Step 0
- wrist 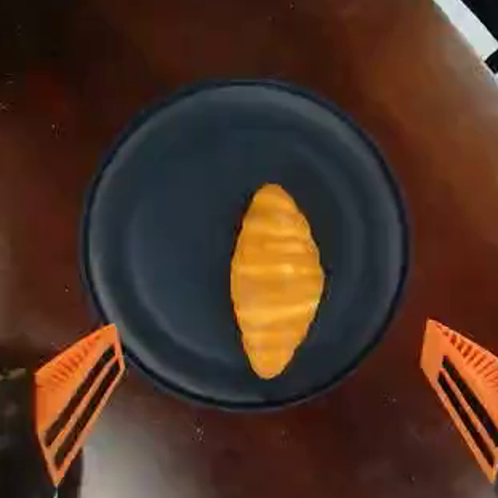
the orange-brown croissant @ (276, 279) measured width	2.7 in
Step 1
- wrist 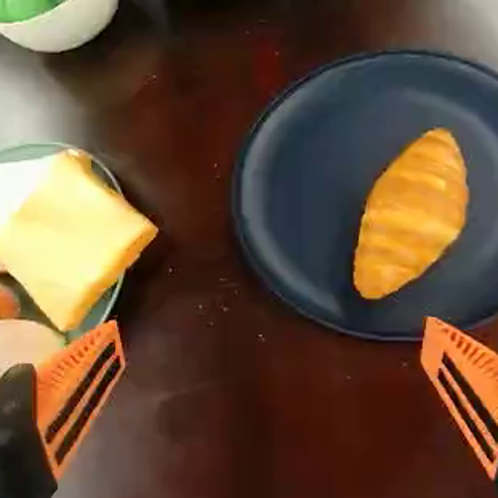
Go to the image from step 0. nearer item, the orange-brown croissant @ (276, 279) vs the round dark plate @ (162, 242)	The orange-brown croissant
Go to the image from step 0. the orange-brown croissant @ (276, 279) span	5.6 in
